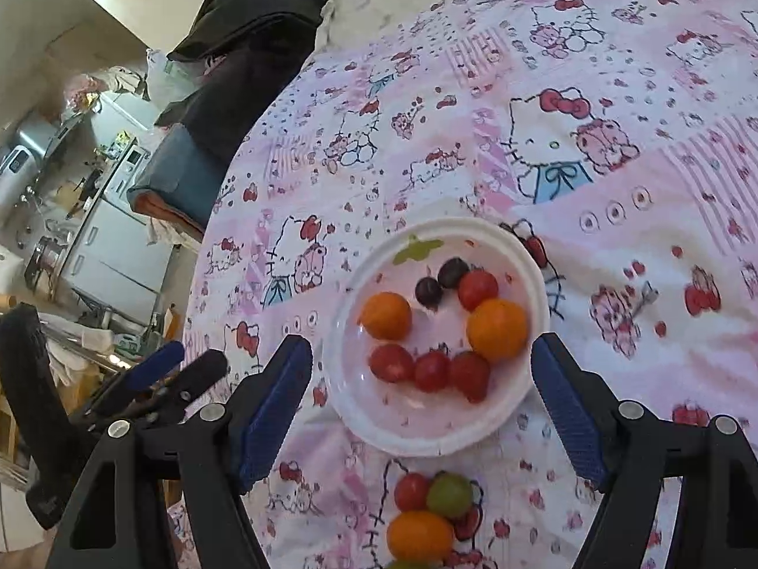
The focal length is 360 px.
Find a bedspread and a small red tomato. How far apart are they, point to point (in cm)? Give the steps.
Bedspread: pixel (660, 98), depth ≈ 24.5 cm
Small red tomato: pixel (476, 288), depth ≈ 26.7 cm
Offset in the image plane ≈ 23.4 cm
Depth offset = 26.7 − 24.5 = 2.2 cm
Straight-line distance = √(offset in the image plane² + depth offset²) = √(23.4² + 2.2²) = 23.5 cm
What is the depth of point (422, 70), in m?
0.481
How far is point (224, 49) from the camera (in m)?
0.918
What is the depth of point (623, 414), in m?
0.069
